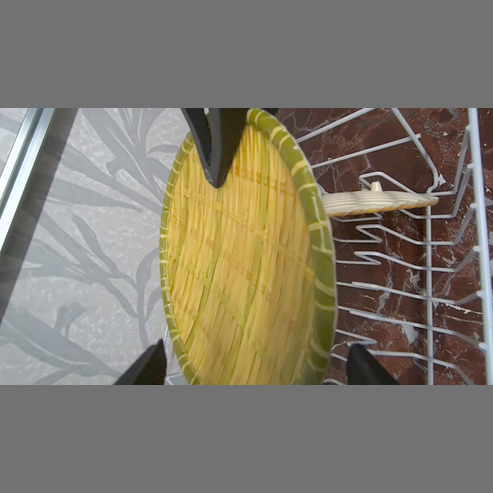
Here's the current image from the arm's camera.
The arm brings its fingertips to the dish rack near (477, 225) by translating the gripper one hundred thirty-five millimetres right, thirteen millimetres up and seventy-two millimetres forward.
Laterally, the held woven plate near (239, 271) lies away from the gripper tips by eleven millimetres left.
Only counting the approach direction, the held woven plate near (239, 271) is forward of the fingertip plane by sixty-five millimetres.
